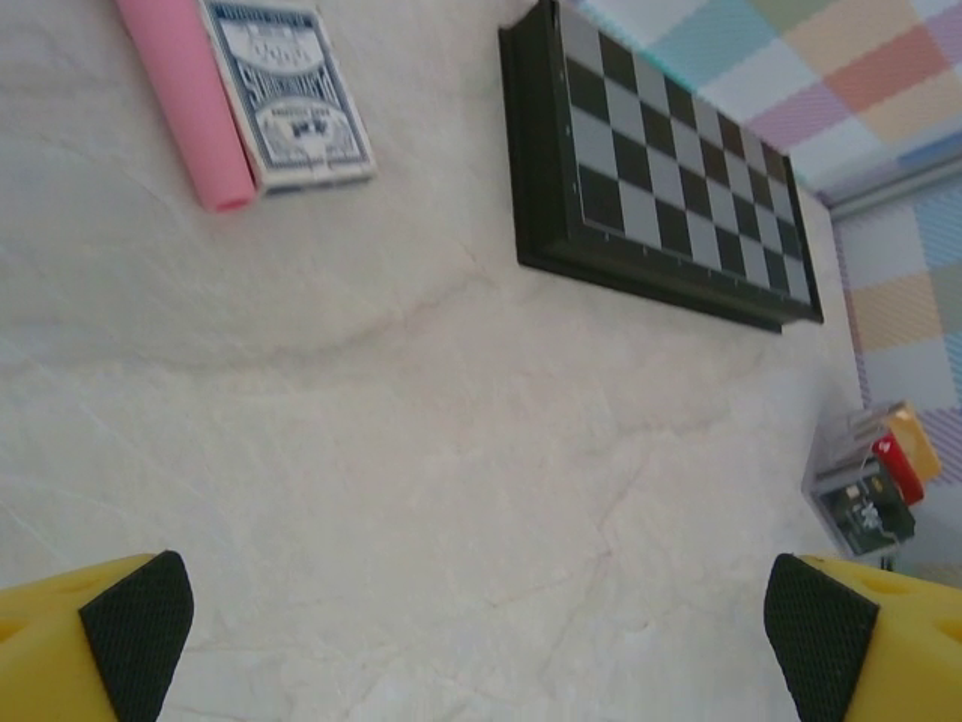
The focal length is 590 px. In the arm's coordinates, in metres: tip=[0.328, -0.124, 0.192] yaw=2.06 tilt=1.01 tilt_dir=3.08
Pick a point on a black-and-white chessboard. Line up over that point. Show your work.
Black-and-white chessboard: at (672, 202)
Going straight down, the gripper lands at: (180, 583)
Error right in the picture ≈ 0.281 m
Error up in the picture ≈ 0.258 m
Picture right, in the arm's axes = (cos(yaw), sin(yaw)) = (cos(2.06), sin(2.06)) = (-0.470, 0.883)
Picture up, in the arm's axes = (-sin(yaw), cos(yaw)) = (-0.883, -0.470)
Move = error right × picture right + error up × picture up = 0.281 × (-0.470, 0.883) + 0.258 × (-0.883, -0.470) = (-0.360, 0.127) m
Target = tip + move = (0.328, -0.124) + (-0.360, 0.127) = (-0.032, 0.003) m
Length of the move = √((-0.360)² + 0.127²) = 0.382 m
Lined up before the move (within 0.02 m)? 0.382 ≥ 0.02, so no
